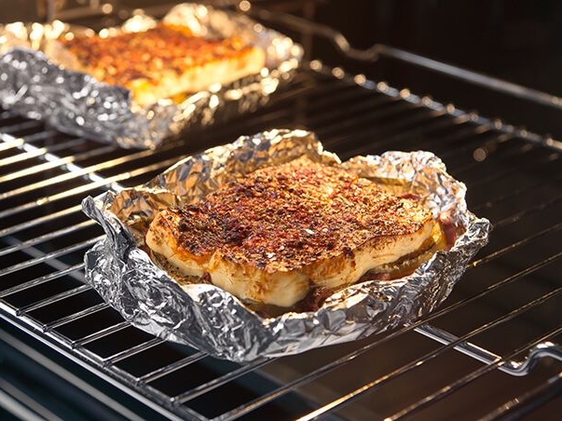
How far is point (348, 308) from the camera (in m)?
0.65
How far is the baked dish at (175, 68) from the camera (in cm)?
87.0
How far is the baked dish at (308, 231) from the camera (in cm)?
68.4
